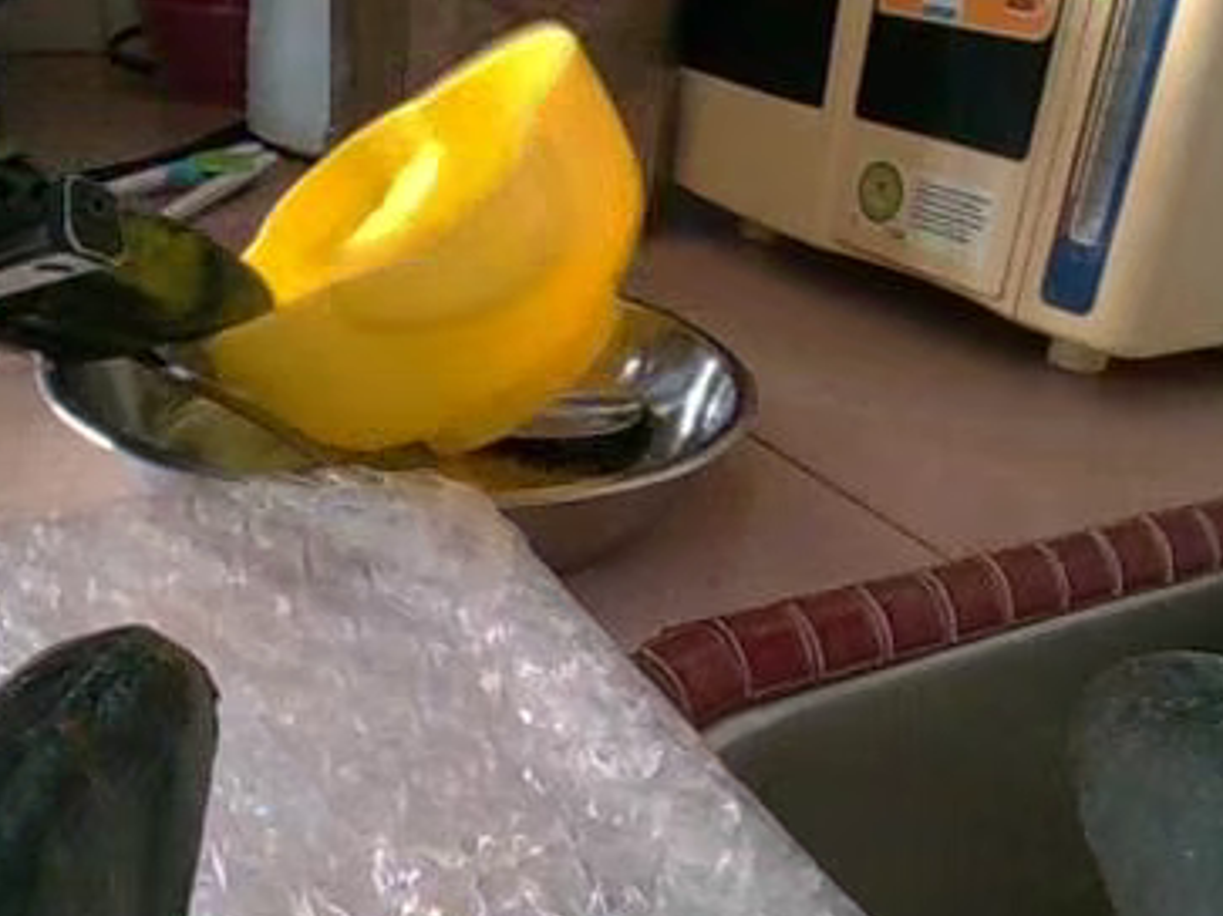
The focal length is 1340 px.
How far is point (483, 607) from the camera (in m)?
0.21
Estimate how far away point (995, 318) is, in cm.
46.5
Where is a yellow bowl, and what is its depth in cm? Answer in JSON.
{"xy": [446, 264], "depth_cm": 24.9}
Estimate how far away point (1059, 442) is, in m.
0.38
